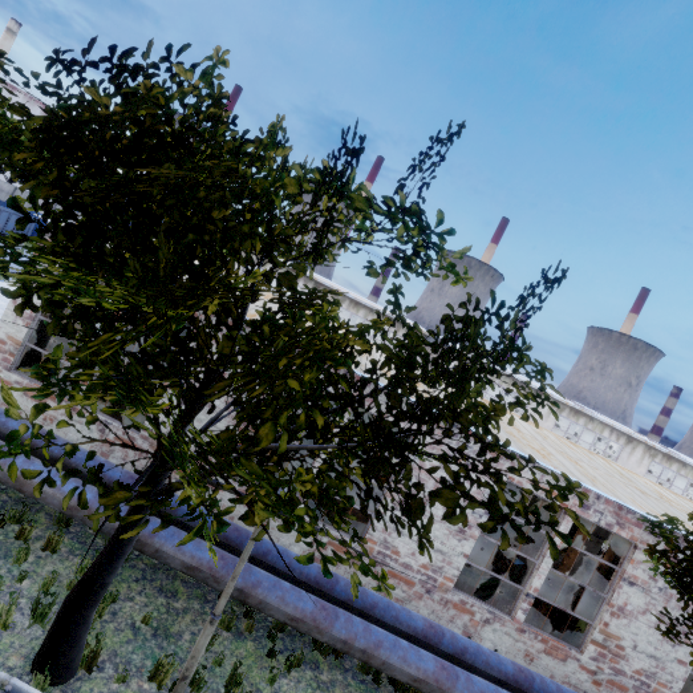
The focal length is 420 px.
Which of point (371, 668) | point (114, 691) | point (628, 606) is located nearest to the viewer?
point (114, 691)

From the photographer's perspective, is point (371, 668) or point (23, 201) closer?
point (23, 201)

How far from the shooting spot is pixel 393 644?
7913 mm

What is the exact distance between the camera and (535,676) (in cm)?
915

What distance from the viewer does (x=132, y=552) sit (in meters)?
8.31

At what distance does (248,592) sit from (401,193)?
7.12 meters

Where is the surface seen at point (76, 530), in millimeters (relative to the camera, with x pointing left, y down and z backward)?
(5341, 3594, -8493)

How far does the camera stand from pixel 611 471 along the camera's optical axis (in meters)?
14.7

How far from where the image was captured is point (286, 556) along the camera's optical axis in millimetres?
8820

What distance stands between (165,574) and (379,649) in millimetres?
4300

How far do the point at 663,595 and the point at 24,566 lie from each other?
1421 cm

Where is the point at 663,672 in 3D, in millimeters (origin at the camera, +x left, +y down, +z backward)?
(-7981, 8174, -11431)

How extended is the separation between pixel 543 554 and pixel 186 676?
8814mm

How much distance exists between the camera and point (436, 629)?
899cm

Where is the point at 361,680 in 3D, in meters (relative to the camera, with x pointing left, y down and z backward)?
(-0.28, 6.37, -8.57)

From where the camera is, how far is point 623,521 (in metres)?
11.2

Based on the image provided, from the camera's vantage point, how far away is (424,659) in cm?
795

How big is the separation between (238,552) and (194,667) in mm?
2277

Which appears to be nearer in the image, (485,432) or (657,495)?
(485,432)

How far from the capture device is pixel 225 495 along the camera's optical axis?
35.9 feet

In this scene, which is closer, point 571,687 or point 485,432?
point 485,432

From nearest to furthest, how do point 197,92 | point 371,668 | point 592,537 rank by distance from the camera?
point 197,92, point 371,668, point 592,537

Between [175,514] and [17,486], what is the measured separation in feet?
9.04
